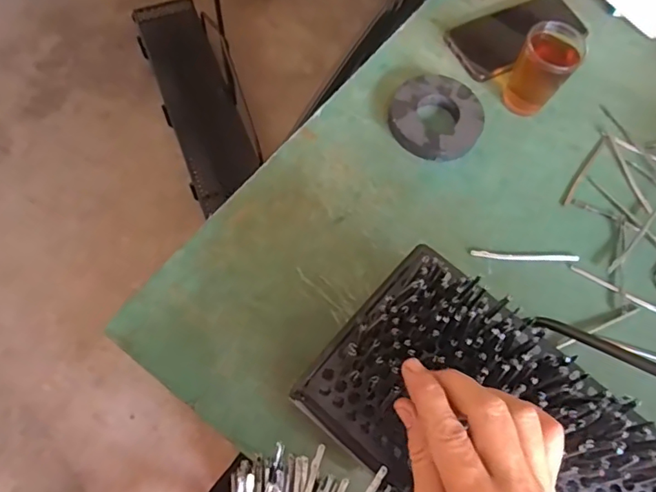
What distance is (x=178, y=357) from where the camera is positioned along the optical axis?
0.42 m

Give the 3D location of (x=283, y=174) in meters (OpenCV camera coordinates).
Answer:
(-0.043, -0.070, 0.506)

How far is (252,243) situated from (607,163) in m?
0.38

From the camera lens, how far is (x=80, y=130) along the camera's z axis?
1206 millimetres

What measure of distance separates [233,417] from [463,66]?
0.44 m

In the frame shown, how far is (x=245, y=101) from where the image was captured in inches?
47.82

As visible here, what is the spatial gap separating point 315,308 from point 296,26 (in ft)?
3.86

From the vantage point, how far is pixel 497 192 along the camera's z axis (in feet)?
1.68

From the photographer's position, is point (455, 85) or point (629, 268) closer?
point (629, 268)

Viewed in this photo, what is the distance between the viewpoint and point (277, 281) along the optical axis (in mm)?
458

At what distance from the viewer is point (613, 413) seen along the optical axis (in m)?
0.31

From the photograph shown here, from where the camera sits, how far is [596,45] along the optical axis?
1.957 feet

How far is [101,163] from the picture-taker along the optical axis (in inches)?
45.80

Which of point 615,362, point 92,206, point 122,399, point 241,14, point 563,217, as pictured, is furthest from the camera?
point 241,14

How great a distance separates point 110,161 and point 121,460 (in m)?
0.63

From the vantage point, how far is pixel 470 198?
0.51m

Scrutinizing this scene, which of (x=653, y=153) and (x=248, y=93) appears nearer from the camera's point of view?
(x=653, y=153)

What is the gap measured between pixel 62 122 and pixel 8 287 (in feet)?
1.32

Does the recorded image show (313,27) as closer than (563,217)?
No

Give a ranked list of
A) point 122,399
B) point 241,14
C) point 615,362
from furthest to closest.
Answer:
1. point 241,14
2. point 122,399
3. point 615,362

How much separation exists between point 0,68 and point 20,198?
37.9 centimetres

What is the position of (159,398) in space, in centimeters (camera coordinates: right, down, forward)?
(-32.1, 28.9, 98.3)

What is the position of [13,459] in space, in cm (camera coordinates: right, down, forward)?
(-57.7, 39.2, 95.5)
